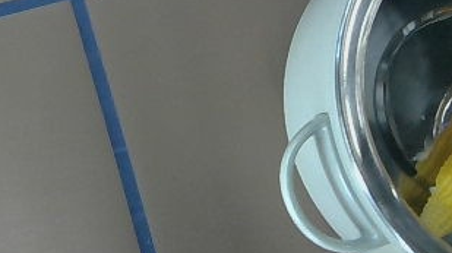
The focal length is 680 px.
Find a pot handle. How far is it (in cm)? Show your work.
Pixel: (316, 129)
Endpoints: (288, 207), (346, 181)
Size in pixels = sqrt((346 - 288)**2 + (207 - 181)**2) = 64 px
True size ~ 3.4 cm
Distance from the camera = focal length * true size / size in pixels = 680 * 3.4 / 64 = 36.1 cm
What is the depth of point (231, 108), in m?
0.474
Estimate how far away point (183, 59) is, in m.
0.478
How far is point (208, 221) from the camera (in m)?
0.459
